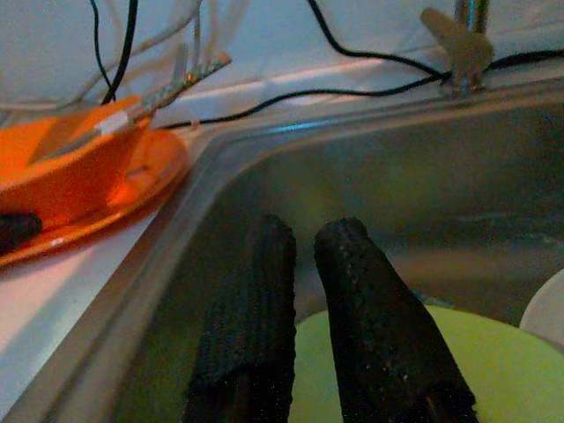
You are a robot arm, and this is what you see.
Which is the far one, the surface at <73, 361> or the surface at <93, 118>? Of the surface at <73, 361> and the surface at <93, 118>, the one with the larger depth is the surface at <93, 118>.
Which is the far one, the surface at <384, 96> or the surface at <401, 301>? Of the surface at <384, 96> and the surface at <401, 301>, the one with the larger depth is the surface at <384, 96>.
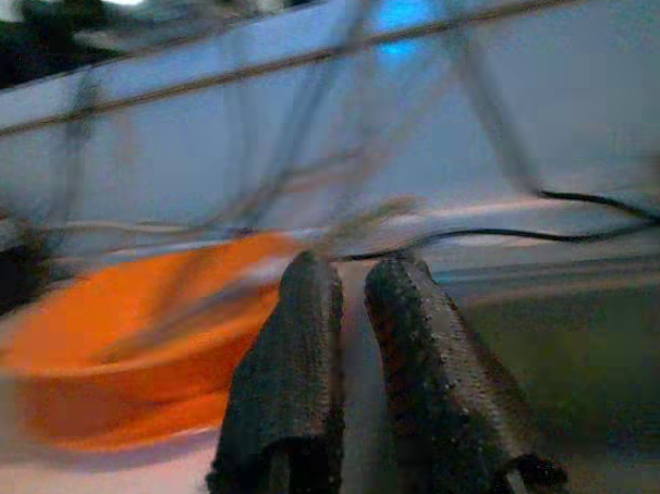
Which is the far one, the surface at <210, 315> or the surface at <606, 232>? Of the surface at <210, 315> and the surface at <606, 232>, the one with the larger depth is the surface at <606, 232>.
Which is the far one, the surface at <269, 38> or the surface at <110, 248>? Of the surface at <269, 38> and the surface at <110, 248>, the one with the larger depth is the surface at <110, 248>.
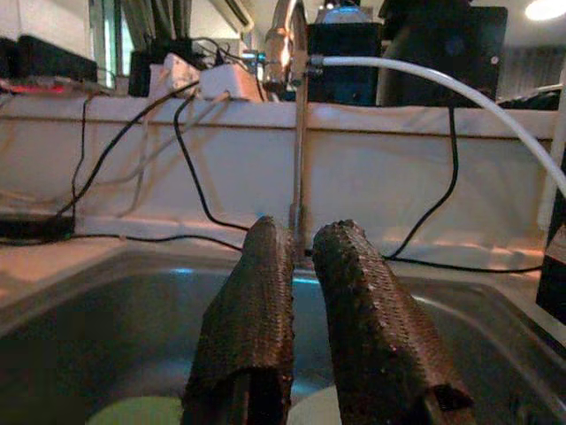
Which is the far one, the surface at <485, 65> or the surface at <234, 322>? Of the surface at <485, 65> and the surface at <234, 322>, the one with the larger depth is the surface at <485, 65>.
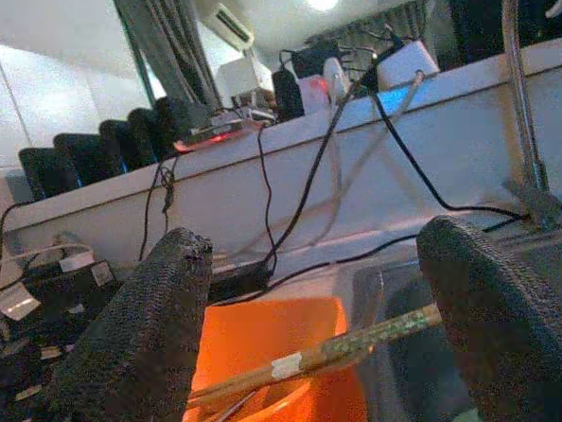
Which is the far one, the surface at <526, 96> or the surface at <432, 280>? Of the surface at <526, 96> and the surface at <432, 280>, the one with the larger depth is the surface at <526, 96>.
